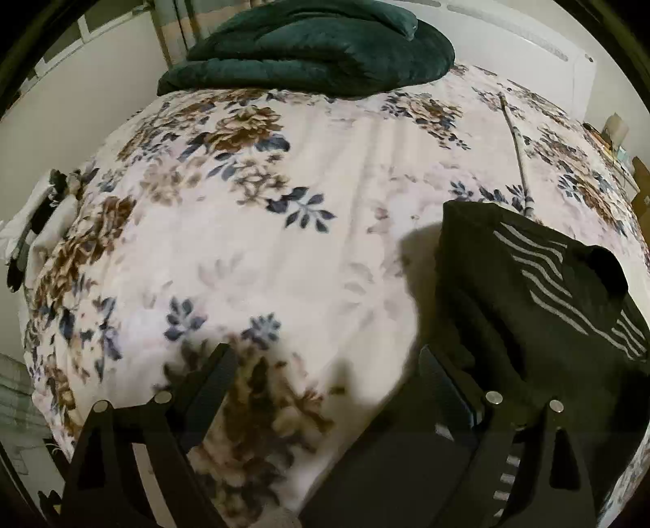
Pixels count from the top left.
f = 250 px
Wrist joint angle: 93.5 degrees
Query: What is the distance between the camera and point (x=299, y=197)?
Result: 10.4 inches
Query: Which is closest to the camera between point (x=161, y=202) and point (x=136, y=386)?
Result: point (x=136, y=386)
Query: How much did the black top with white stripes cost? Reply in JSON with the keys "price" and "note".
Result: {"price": null, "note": "The price can't be told from the photo."}
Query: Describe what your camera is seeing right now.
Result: A bed with a floral sheet holds a bunched-up dark green blanket and a black garment with white stripes, with dark gripper parts showing at the bottom edge.
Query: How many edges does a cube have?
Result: A cube has 12 edges.
Query: Estimate the distance from the camera to the flowered bed near (x=284, y=228).
Result: 9.7 inches
Query: Going by depth from the camera, is point (x=412, y=375) the nearer one relative to point (x=342, y=125)?
Result: yes
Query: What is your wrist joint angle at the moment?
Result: 93.5 degrees
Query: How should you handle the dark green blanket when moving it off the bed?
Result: Grip a thick fold firmly and lift slowly so it doesn't snag or drag the sheet along.
